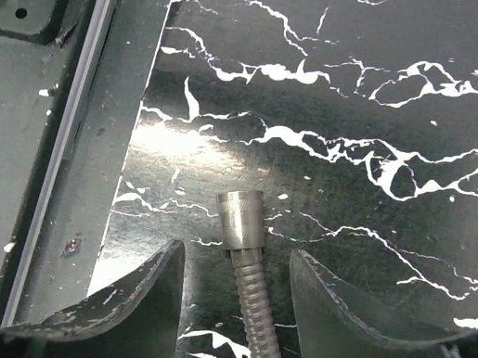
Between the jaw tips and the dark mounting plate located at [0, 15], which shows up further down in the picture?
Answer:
the jaw tips
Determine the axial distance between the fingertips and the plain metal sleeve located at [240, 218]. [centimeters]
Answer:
about 2.2 centimeters
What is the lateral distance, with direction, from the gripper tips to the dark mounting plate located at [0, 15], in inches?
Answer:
4.7 inches left
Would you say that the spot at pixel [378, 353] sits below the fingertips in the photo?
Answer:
yes
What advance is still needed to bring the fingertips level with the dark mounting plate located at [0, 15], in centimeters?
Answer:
about 11.2 centimeters
